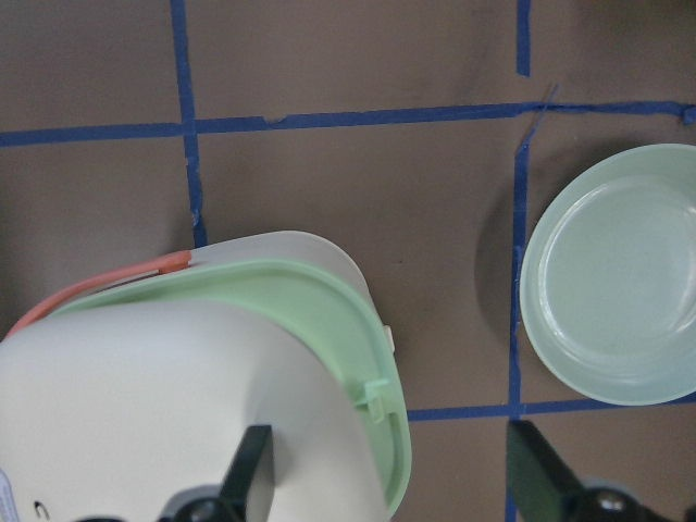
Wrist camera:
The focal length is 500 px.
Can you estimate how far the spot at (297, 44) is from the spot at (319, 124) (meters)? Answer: Roughly 0.058 m in a straight line.
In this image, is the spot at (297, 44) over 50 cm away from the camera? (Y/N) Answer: N
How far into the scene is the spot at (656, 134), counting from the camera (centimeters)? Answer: 38.1 cm from the camera.
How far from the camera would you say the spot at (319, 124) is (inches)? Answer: Looks like 14.6 in.
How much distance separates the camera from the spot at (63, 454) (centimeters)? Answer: It's 18.6 cm away.
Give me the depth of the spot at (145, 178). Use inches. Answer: 14.8 in, roughly.
